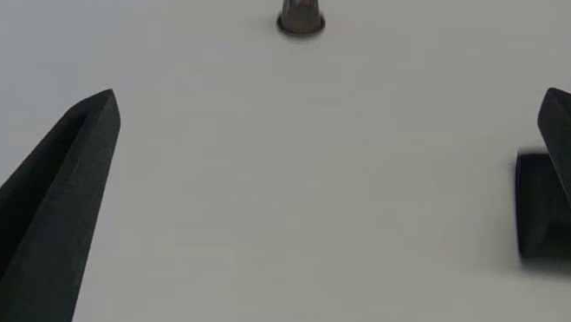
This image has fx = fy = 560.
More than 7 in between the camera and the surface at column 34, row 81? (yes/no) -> yes
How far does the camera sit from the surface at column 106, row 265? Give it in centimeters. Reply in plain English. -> The distance from the camera to the surface at column 106, row 265 is 30.0 cm.
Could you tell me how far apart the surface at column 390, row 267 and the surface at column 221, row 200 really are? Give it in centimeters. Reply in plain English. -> The distance of the surface at column 390, row 267 from the surface at column 221, row 200 is about 10.1 cm.
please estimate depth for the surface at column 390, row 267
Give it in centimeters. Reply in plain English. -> The distance from the camera to the surface at column 390, row 267 is 29.9 cm.
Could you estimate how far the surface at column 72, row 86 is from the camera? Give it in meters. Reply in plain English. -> In camera coordinates, the surface at column 72, row 86 has a depth of 0.371 m.
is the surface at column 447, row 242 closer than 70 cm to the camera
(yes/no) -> yes
